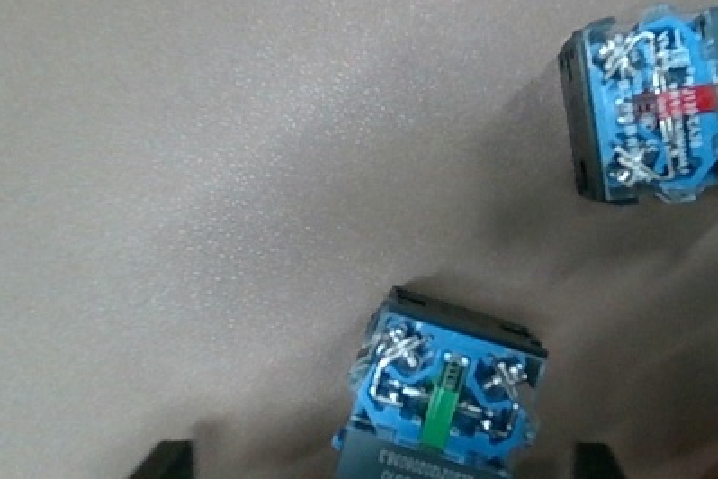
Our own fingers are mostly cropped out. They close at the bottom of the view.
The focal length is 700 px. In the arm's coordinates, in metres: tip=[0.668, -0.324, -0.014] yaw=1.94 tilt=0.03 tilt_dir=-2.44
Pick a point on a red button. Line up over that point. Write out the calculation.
Red button: pixel (434, 452)
Where the gripper would land: (384, 462)
Error right in the image ≈ 0.012 m
Error up in the image ≈ 0.017 m
Image right, in the arm's axes = (cos(yaw), sin(yaw)) = (cos(1.94), sin(1.94)) = (-0.361, 0.933)
Image up, in the arm's axes = (-sin(yaw), cos(yaw)) = (-0.933, -0.361)
Move = error right · image right + error up · image up = 0.012 · (-0.361, 0.933) + 0.017 · (-0.933, -0.361) = (-0.020, 0.005) m
New position = tip + move = (0.668, -0.324) + (-0.020, 0.005) = (0.648, -0.319) m
Length of the move = √((-0.020)² + 0.005²) = 0.021 m
Lined up before moving (within 0.02 m)? 0.021 ≥ 0.02, so no
